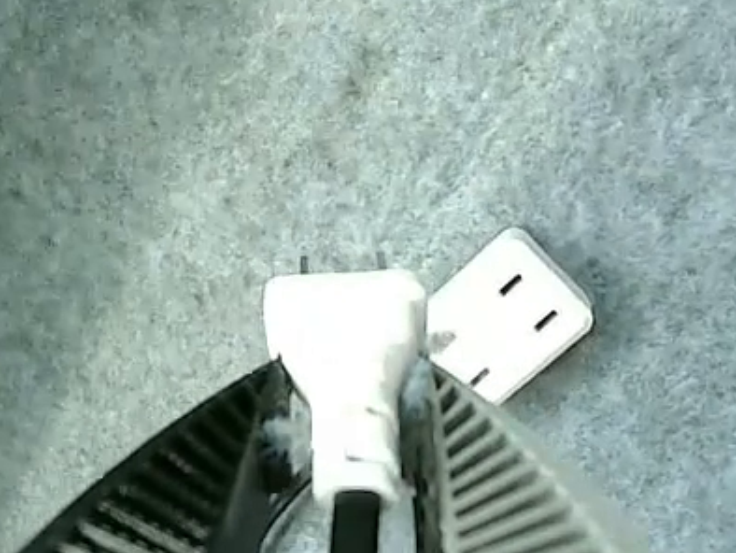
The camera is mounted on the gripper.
Input: Depth comparison between the white two-prong plug seen at (346, 352) and the white outlet socket seen at (514, 311): which is farther?
a) the white two-prong plug
b) the white outlet socket
Output: b)
Input: Estimate how far the white two-prong plug seen at (346, 352) lies from the spot at (365, 533) in the physical scene.
a) 13 millimetres
b) 27 millimetres
Output: b)
Input: The spot at (365, 533) and the spot at (251, 94): which one is nearer to the camera?
a) the spot at (251, 94)
b) the spot at (365, 533)
Output: b)
Input: depth of the spot at (49, 27)
a) 216 millimetres
b) 122 millimetres
Output: a)
